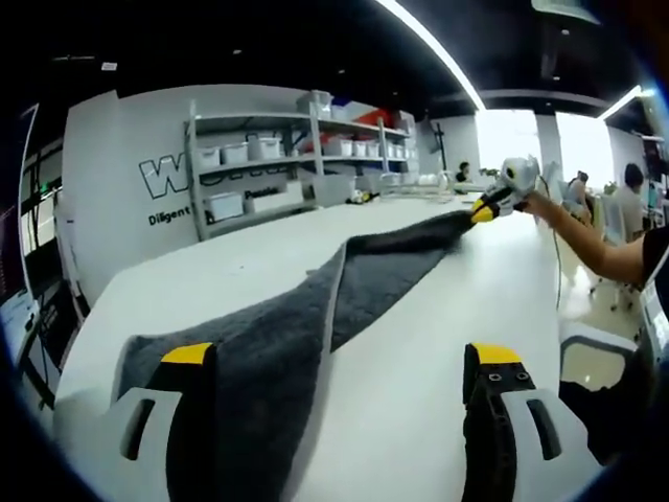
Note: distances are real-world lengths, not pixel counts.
From point (252, 339) to point (430, 107) it is 254.6 inches.
The distance from point (480, 245) to point (447, 327) is 12.7 inches.
Point (430, 107) lies at roughly 184.5 inches from the camera.
Point (199, 363) sits 3.1 inches from the camera.
Point (326, 307) has a depth from the camera of 10.6 inches.
In terms of distance to the camera, between point (480, 245) and point (252, 339) the larger belongs to point (480, 245).
